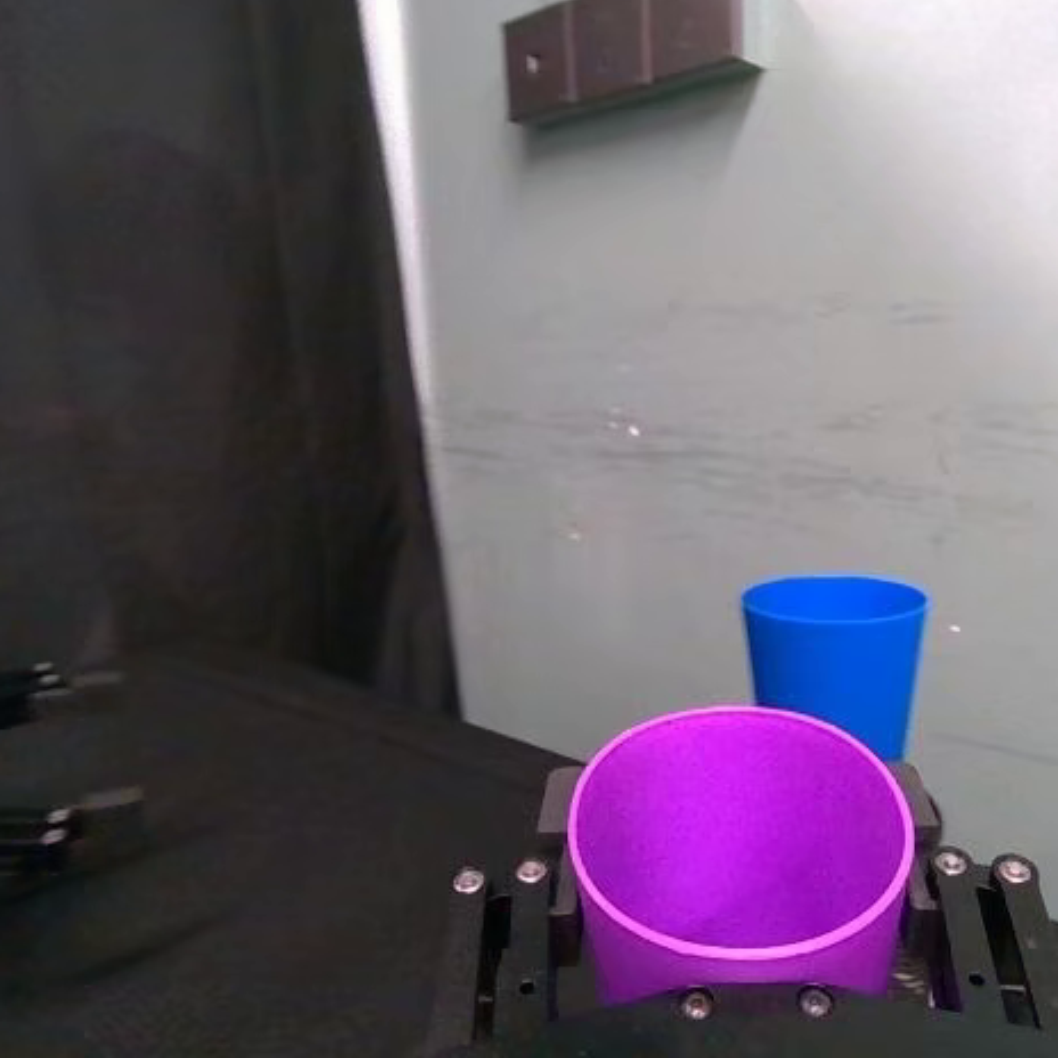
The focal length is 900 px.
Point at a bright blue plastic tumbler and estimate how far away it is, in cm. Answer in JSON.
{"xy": [833, 637], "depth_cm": 27.8}
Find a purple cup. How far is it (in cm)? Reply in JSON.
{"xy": [742, 840], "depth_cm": 16.7}
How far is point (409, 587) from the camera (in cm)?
104.0
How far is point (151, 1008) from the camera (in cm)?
36.6
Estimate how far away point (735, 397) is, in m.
0.786
